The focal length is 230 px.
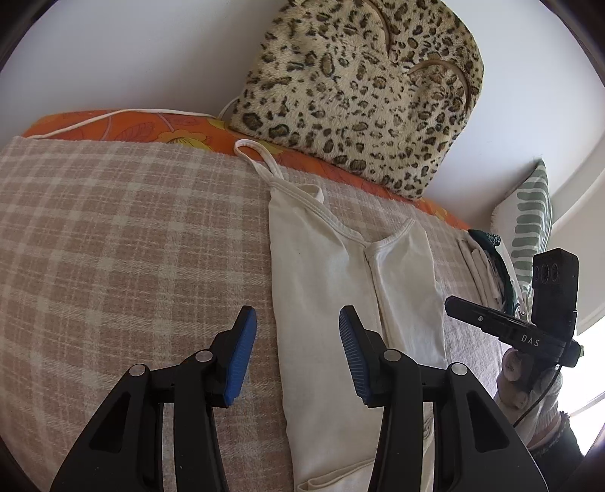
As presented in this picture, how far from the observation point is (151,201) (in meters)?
0.162

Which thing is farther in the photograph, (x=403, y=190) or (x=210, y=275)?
(x=403, y=190)

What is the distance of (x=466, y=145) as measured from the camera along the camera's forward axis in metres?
0.429

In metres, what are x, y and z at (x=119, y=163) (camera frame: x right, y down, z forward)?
(-0.174, -0.085, 0.164)

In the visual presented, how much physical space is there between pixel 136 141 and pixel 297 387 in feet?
0.917

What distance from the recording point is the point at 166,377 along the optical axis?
0.064 metres

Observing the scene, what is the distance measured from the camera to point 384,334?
184mm

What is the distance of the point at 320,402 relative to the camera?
5.16 inches

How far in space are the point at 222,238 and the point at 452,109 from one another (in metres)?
0.409

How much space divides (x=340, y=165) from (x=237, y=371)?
0.311m

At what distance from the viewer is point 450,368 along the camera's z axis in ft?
0.204

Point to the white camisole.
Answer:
(351,302)

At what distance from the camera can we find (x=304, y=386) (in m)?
0.133

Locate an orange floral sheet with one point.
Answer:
(113, 123)

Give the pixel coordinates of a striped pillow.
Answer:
(529, 223)

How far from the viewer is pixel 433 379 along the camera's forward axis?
0.061 m

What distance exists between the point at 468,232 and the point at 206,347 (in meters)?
0.501

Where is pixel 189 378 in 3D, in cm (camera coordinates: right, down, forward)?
(-3.6, 4.2, 6.3)

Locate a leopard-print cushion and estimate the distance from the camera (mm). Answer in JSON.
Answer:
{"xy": [359, 94], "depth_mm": 261}

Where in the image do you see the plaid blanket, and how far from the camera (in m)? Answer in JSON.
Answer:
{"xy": [113, 246], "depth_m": 0.128}

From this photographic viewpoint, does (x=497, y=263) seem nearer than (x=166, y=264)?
No

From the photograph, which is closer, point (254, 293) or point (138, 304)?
point (138, 304)
